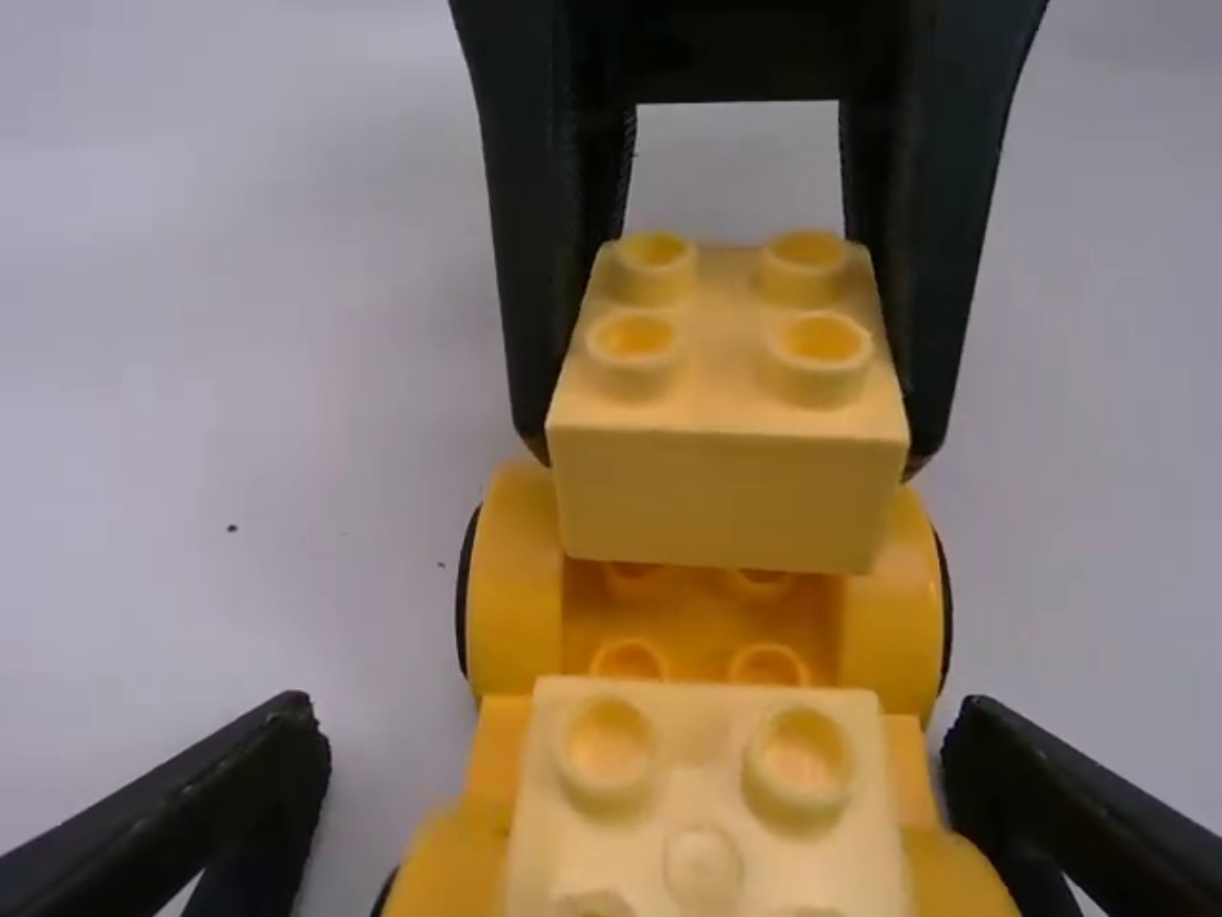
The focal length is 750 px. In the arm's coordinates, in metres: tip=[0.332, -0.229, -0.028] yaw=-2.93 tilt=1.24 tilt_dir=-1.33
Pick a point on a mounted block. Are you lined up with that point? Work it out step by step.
Mounted block: at (697, 765)
Spot straight below the gripper: (631, 736)
Offset right in the image ≈ 0.009 m
Offset up in the image ≈ -0.015 m
Image right, in the arm's axes = (cos(yaw), sin(yaw)) = (cos(-2.93), sin(-2.93)) = (-0.978, -0.210)
Image up, in the arm's axes = (-sin(yaw), cos(yaw)) = (0.210, -0.978)
Move = offset right × image right + offset up × image up = 0.009 × (-0.978, -0.210) + (-0.015) × (0.210, -0.978) = (-0.012, 0.013) m
Target = tip + move = (0.332, -0.229) + (-0.012, 0.013) = (0.320, -0.216) m
Length of the move = √((-0.012)² + 0.013²) = 0.018 m
Lined up (within 0.02 m)? 0.018 < 0.02, so yes
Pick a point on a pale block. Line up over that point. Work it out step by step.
Pale block: at (728, 507)
Spot straight below the gripper: (631, 736)
Offset right in the image ≈ 0.013 m
Offset up in the image ≈ 0.006 m
Image right, in the arm's axes = (cos(yaw), sin(yaw)) = (cos(-2.93), sin(-2.93)) = (-0.978, -0.210)
Image up, in the arm's axes = (-sin(yaw), cos(yaw)) = (0.210, -0.978)
Move = offset right × image right + offset up × image up = 0.013 × (-0.978, -0.210) + 0.006 × (0.210, -0.978) = (-0.011, -0.009) m
Target = tip + move = (0.332, -0.229) + (-0.011, -0.009) = (0.321, -0.238) m
Length of the move = √((-0.011)² + (-0.009)²) = 0.014 m
Lined up before moving (within 0.02 m)? 0.014 < 0.02, so yes
